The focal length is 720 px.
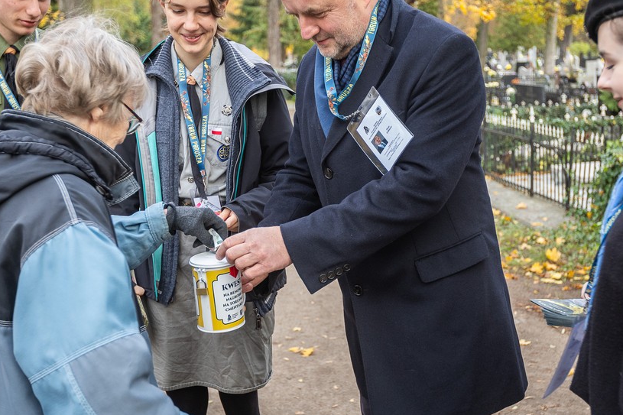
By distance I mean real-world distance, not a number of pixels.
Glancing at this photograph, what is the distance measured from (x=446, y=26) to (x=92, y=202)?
1.19 m

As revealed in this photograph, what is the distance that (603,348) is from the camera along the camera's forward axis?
149 centimetres

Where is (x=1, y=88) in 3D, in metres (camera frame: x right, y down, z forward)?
(-1.25, -0.48, 2.98)

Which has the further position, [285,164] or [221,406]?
[221,406]

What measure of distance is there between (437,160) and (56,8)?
11.5 meters

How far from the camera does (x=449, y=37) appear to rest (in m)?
2.14

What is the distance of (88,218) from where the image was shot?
1603mm

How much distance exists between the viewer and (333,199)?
7.80 feet

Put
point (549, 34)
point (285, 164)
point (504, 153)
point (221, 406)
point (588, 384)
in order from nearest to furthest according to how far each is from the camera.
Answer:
point (588, 384) < point (285, 164) < point (221, 406) < point (504, 153) < point (549, 34)

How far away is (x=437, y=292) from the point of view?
2211 mm

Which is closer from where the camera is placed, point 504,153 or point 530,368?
point 530,368

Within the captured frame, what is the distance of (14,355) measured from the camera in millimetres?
1612

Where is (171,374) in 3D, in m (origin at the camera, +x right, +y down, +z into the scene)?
(-0.55, 0.65, 2.91)

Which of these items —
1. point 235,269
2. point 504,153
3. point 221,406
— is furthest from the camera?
point 504,153

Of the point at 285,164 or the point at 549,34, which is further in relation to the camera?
the point at 549,34

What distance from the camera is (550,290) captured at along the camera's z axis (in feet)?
19.5

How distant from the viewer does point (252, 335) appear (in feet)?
9.63

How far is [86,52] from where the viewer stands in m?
1.78

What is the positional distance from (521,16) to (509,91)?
26.0 feet

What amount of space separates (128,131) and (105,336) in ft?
2.08

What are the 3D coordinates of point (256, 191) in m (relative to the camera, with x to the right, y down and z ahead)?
(-0.21, -0.06, 2.85)

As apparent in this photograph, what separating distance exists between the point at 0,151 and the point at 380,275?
1158 mm

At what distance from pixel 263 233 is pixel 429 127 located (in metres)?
0.60
